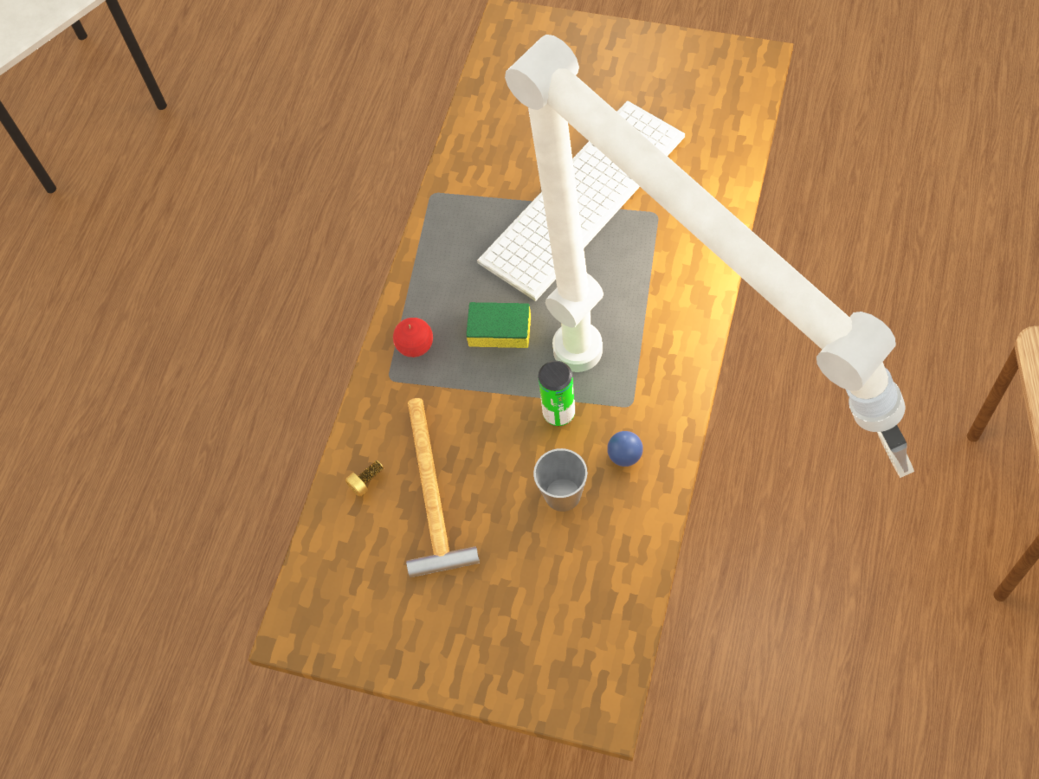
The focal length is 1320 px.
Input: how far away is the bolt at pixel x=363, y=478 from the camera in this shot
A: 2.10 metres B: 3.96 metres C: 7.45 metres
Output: A
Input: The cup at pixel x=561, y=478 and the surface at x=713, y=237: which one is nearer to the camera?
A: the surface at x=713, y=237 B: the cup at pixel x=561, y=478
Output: A
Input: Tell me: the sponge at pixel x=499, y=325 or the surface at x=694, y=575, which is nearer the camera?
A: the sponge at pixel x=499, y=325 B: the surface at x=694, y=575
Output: A
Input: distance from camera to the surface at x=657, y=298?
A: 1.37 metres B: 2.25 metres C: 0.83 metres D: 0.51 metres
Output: B
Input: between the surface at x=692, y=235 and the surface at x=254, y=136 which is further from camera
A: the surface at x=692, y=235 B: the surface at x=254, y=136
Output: B
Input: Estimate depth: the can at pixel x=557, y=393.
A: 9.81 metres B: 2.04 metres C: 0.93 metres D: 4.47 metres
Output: B
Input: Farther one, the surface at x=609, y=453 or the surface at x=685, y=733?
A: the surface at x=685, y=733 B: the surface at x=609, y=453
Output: A
